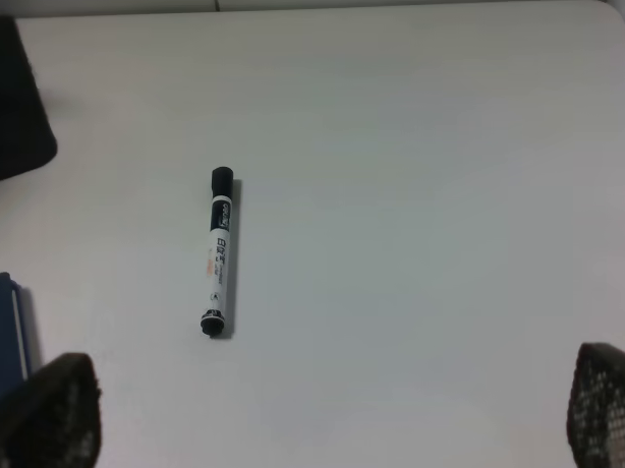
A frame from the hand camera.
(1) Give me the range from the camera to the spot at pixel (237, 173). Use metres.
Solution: 0.501 m
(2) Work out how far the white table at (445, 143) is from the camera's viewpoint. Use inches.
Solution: 20.5 in
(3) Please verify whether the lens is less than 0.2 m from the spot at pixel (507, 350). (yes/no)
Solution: no
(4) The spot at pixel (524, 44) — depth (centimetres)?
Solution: 61.0 cm
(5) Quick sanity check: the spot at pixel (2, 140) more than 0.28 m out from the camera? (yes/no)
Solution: yes
